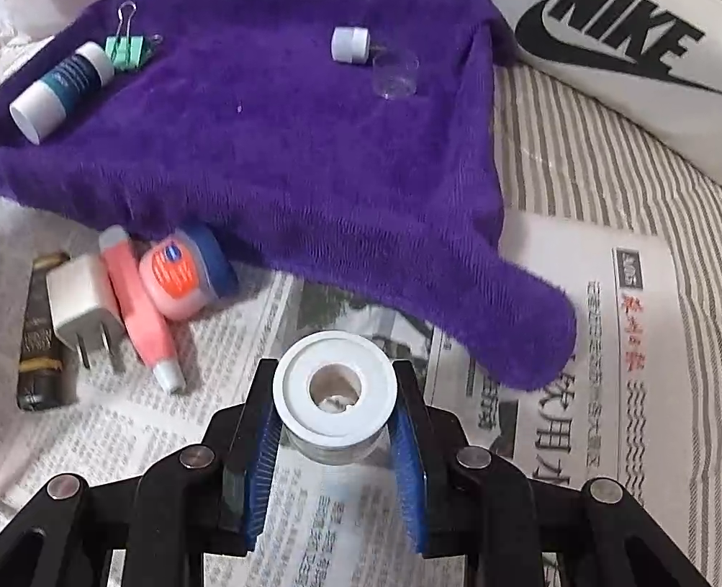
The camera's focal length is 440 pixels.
camera depth of the green binder clip near (129, 48)	255 mm
excess range of the small white cap near (350, 45) relative to the pink tube near (140, 307)	81 mm
closest between the point at (117, 202) and the white tape roll near (335, 395)	The white tape roll near (335, 395)
more distant: the point at (161, 435) or the white Nike bag near (651, 9)	The white Nike bag near (651, 9)
the white charger plug near (82, 300) depth beyond the point at (400, 391)	47 mm
the round tin near (183, 271) depth from viewpoint	161 mm
Distance (the green binder clip near (129, 48), the white Nike bag near (651, 9))	348 mm
